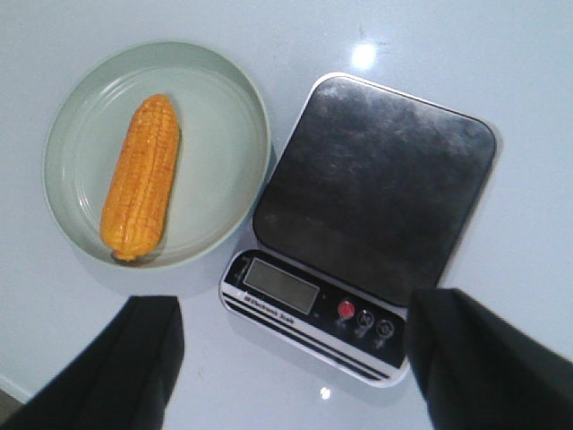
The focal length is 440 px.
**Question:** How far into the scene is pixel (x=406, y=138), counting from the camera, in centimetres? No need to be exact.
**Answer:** 31 centimetres.

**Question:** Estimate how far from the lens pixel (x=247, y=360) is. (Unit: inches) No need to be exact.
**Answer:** 13 inches.

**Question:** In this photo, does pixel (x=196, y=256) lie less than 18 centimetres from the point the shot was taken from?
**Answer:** No.

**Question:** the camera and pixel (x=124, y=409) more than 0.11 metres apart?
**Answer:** No.

